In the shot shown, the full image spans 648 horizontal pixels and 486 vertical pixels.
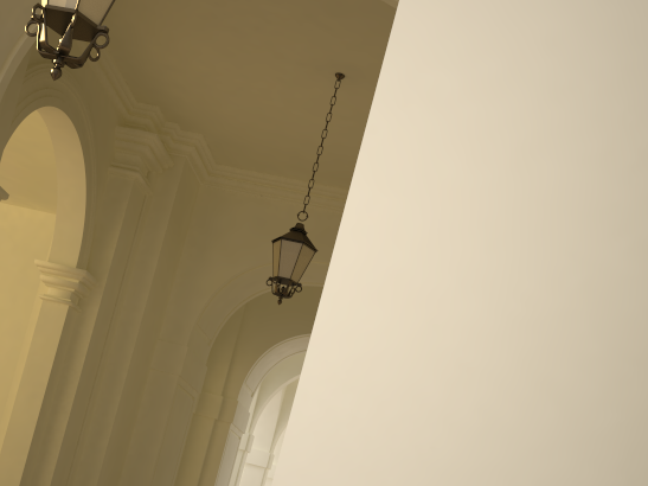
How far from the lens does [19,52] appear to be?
8.02 metres

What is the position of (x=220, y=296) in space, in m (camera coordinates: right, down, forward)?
(-1.49, 0.76, 15.21)

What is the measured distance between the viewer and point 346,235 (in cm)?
121

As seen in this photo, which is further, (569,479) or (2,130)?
(2,130)

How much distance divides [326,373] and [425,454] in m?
0.14

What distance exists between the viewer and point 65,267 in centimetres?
1271

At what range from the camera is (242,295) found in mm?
15840

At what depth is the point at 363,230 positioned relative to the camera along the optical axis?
121 centimetres

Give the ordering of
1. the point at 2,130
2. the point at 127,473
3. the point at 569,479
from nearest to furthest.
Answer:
the point at 569,479, the point at 2,130, the point at 127,473

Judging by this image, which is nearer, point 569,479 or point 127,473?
point 569,479

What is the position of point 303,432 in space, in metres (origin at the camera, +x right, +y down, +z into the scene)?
(-0.02, 0.21, 1.15)

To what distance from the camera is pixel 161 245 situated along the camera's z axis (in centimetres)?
1407

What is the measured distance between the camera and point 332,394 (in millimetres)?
1158

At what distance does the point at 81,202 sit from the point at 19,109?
2.26 meters

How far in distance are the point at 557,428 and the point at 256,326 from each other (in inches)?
720

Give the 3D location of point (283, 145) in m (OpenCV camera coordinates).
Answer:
(-0.53, -1.22, 13.97)

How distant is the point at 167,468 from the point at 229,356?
14.4 ft

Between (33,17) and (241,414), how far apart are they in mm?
15338

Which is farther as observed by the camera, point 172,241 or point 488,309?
point 172,241

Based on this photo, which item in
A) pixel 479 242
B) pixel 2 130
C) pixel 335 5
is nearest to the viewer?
pixel 479 242

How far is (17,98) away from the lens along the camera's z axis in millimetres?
9967

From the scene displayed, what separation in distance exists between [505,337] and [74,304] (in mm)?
12076

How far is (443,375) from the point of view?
116 cm
